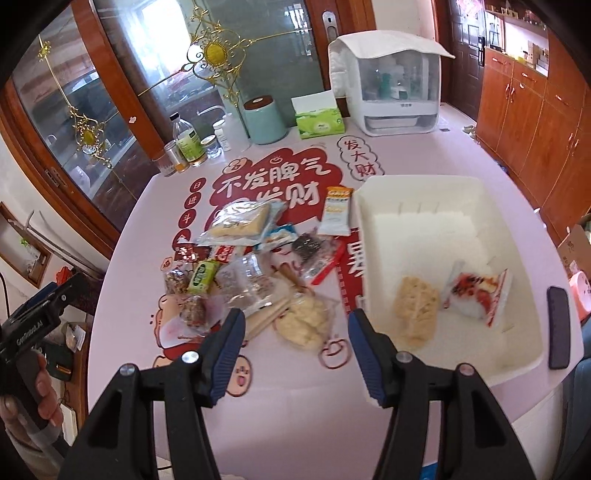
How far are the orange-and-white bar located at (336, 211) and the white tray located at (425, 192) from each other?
Roughly 16.0 cm.
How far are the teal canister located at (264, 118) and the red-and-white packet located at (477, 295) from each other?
Roughly 63.2 cm.
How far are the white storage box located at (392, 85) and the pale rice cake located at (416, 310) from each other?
Roughly 52.1 cm.
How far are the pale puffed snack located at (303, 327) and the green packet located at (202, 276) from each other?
Roughly 20.9 cm.
